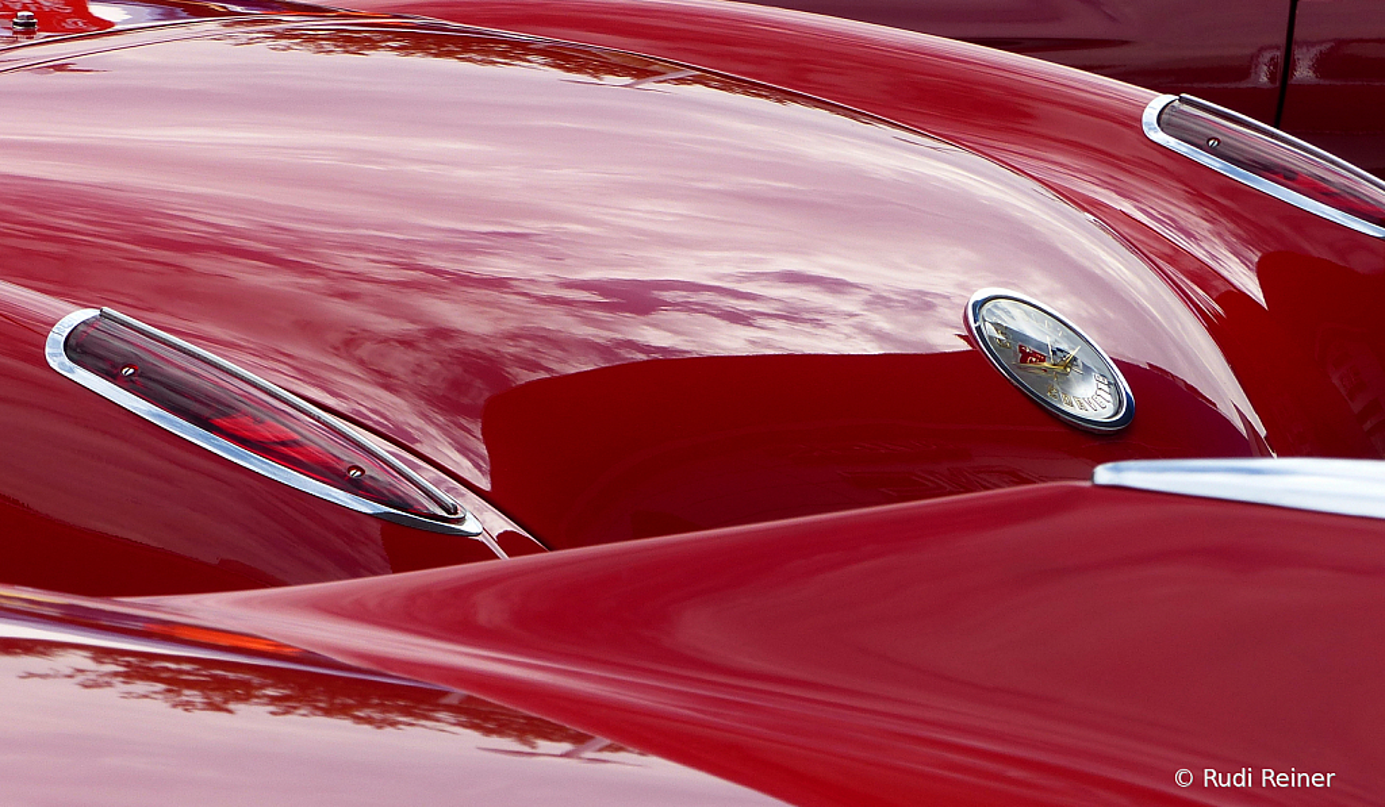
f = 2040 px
Operator: What is the longest measurement of the round chrome emblem at (1050,360)? Roughly is fine.
Robot: Approximately 4 in.
Operator: please estimate depth for the chrome taillight bezel at (252,458)
Roughly is fine.
Robot: 39 in from the camera.
Operator: Where along the depth axis is the red taillight lens at (244,418), counting from the camera? Roughly is fine.
Robot: Looks like 39 in.
Operator: In this picture, how far from the camera is the round chrome emblem at (1050,360)? Roughly is fine.
Robot: 44 in from the camera.
